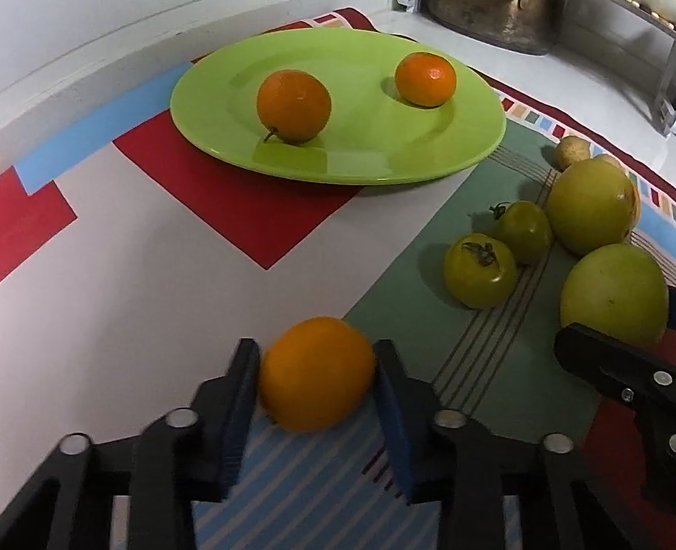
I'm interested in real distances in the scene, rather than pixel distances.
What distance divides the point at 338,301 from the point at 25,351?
14.1 cm

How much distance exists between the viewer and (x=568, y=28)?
41.8 cm

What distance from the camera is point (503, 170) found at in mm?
202

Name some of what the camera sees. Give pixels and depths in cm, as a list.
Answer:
- green plate [380,160]: 17.6 cm
- orange [317,374]: 9.9 cm

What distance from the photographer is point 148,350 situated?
12.6cm

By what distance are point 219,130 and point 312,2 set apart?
242 mm

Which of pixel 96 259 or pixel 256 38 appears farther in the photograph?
pixel 256 38

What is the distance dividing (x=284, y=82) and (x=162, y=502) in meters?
0.182

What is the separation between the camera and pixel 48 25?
0.146m

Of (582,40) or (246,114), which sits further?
(582,40)

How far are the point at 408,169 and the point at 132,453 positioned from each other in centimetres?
15.6

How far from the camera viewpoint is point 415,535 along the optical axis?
0.095 meters

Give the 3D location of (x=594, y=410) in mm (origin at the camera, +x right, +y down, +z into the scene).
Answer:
(107, 57, 119)

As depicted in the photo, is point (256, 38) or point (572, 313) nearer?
point (572, 313)

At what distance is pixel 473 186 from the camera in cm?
19.1

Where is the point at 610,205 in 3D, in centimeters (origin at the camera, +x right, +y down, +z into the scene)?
(12.7, -3.0, 13.5)

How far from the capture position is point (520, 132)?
0.759 ft

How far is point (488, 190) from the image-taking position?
19.0 cm
